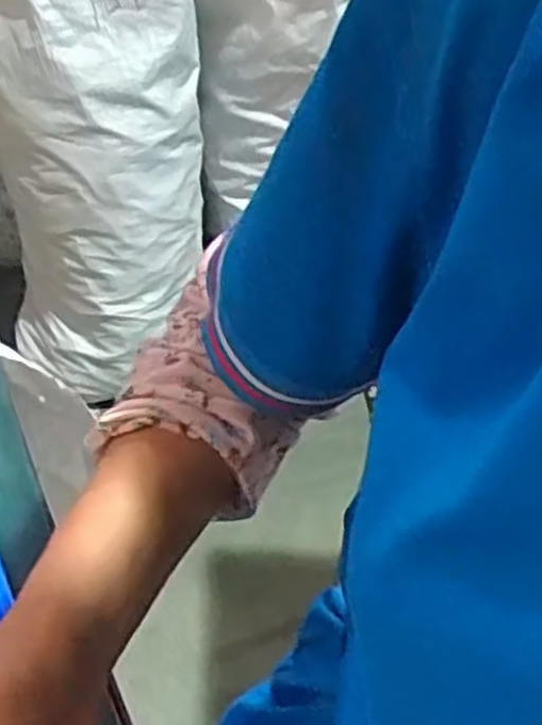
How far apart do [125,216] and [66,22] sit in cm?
34.1

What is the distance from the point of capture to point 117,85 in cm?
118.7

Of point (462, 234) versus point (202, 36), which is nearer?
point (462, 234)

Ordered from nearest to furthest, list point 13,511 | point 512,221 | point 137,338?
point 512,221
point 13,511
point 137,338

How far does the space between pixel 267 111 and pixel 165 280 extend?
1.166 ft

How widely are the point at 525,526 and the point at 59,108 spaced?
1111mm

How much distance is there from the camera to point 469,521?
0.204 m

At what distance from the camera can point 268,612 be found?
1.339 meters

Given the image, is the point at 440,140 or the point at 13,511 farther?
the point at 13,511

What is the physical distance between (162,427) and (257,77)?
1.193 m

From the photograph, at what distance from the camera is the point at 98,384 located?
5.077 feet

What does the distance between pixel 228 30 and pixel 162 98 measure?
176 mm

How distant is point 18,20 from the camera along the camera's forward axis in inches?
41.28

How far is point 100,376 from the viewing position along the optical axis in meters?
1.529

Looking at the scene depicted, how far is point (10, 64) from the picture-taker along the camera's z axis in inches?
43.36

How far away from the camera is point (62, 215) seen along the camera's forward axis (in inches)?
51.27

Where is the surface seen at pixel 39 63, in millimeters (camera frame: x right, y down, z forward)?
(-305, -393, 1112)

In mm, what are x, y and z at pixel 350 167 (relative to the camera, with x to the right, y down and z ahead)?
(24, -57, 249)

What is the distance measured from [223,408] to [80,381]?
122.6cm

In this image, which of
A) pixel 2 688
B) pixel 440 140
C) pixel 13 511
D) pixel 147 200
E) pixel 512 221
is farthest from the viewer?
pixel 147 200

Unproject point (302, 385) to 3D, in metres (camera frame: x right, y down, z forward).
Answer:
(0.013, 0.009, 0.330)

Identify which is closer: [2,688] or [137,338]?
[2,688]

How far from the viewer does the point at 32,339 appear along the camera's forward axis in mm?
1496
